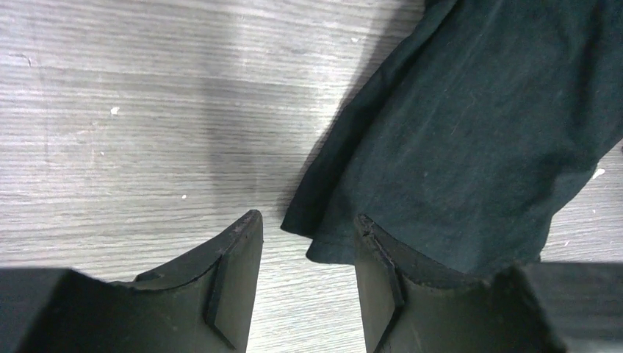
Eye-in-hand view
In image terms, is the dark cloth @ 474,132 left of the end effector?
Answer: No
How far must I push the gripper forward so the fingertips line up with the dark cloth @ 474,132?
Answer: 49 millimetres
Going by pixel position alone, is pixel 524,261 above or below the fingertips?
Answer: Below
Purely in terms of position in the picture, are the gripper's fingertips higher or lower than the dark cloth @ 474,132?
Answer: Lower
